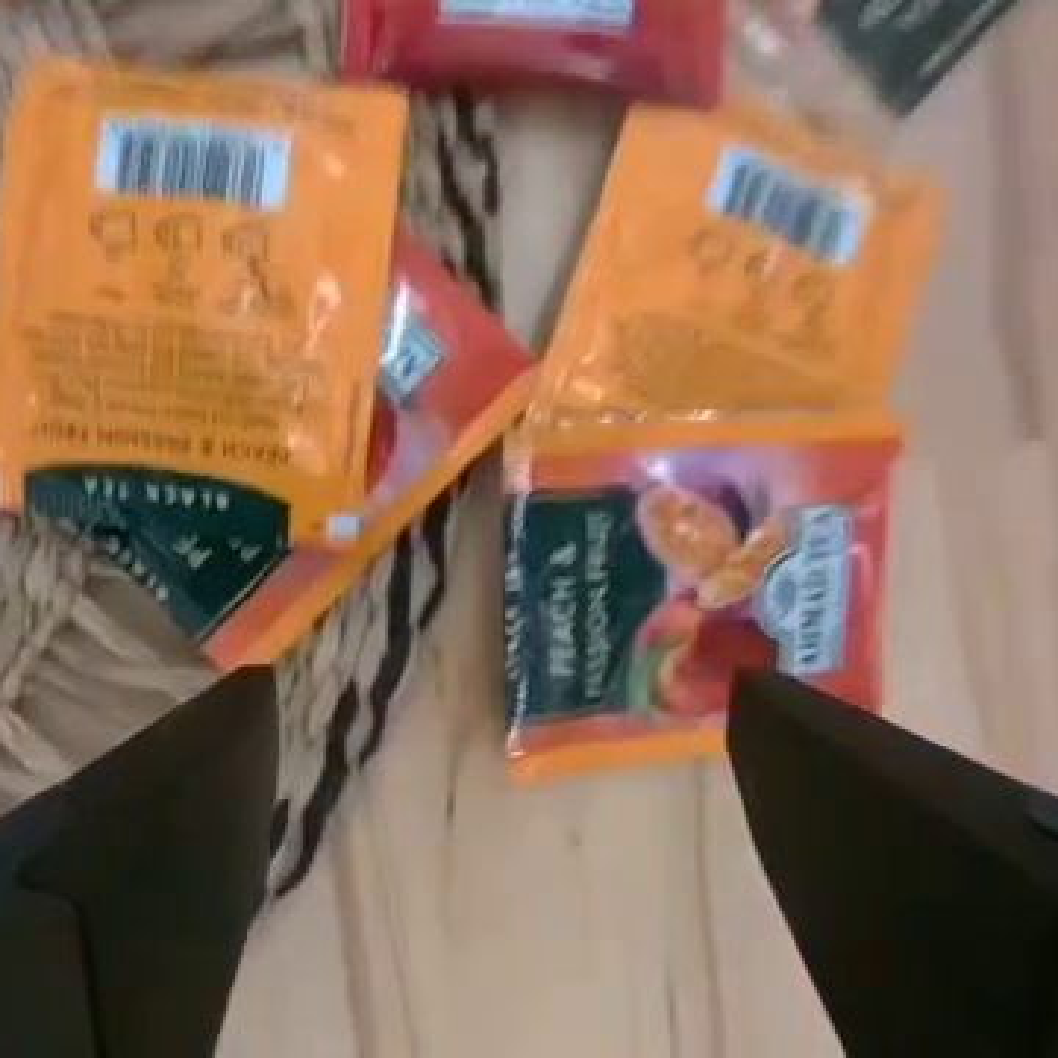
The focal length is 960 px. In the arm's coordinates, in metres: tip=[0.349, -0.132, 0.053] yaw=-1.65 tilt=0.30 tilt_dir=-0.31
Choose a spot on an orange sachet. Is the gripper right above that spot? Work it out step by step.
Orange sachet: pixel (700, 615)
Spot straight below the gripper: (447, 610)
Offset right in the picture ≈ 0.046 m
Offset up in the picture ≈ 0.000 m
Picture right, in the arm's axes = (cos(yaw), sin(yaw)) = (cos(-1.65), sin(-1.65)) = (-0.079, -0.997)
Picture up, in the arm's axes = (-sin(yaw), cos(yaw)) = (0.997, -0.079)
Move = offset right · picture right + offset up · picture up = 0.046 · (-0.079, -0.997) + 0.000 · (0.997, -0.079) = (-0.004, -0.046) m
Target = tip + move = (0.349, -0.132) + (-0.004, -0.046) = (0.345, -0.178) m
Distance to move = √((-0.004)² + (-0.046)²) = 0.046 m
Lined up (within 0.02 m)? 0.046 ≥ 0.02, so no
